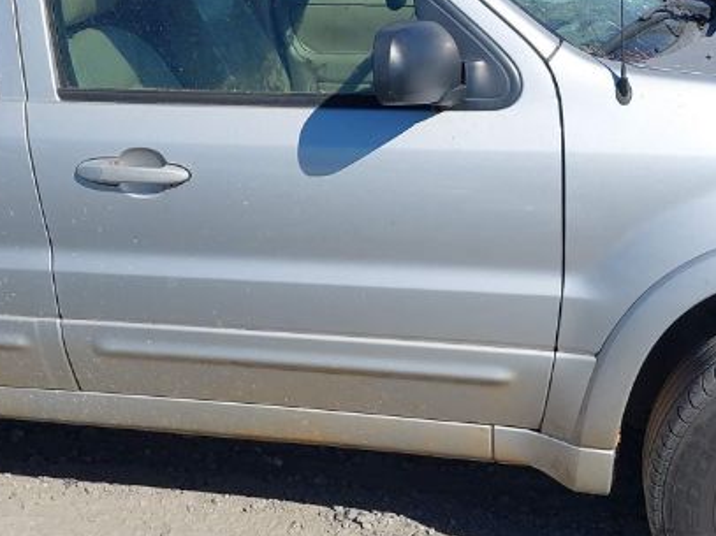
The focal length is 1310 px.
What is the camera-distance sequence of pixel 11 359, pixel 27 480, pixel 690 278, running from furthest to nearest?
pixel 27 480, pixel 11 359, pixel 690 278

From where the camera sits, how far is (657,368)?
312 centimetres

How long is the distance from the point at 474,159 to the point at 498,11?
341mm

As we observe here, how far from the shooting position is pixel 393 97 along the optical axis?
279 cm

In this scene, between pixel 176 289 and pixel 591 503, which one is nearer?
pixel 176 289

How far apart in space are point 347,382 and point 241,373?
27 centimetres

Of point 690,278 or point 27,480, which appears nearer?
point 690,278

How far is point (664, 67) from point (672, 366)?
27.0 inches

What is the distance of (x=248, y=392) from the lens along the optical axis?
10.7 ft

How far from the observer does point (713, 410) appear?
2891 millimetres

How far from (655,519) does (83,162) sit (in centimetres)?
155

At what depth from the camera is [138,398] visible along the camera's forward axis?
3.35 m

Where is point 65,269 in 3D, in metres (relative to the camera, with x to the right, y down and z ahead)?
(-0.72, 0.00, 3.20)

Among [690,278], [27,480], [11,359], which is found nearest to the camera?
[690,278]

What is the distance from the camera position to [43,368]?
3367 millimetres

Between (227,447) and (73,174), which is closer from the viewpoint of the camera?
(73,174)

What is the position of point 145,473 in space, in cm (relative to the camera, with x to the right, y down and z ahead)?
(-66, 63, 405)

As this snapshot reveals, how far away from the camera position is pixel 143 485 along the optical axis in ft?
13.1

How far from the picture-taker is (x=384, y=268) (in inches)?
118

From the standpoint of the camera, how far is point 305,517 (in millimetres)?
3784

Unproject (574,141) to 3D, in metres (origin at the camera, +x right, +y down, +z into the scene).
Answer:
(0.46, -0.27, 2.85)

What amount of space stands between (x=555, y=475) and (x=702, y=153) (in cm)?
85

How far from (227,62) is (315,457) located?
1478mm
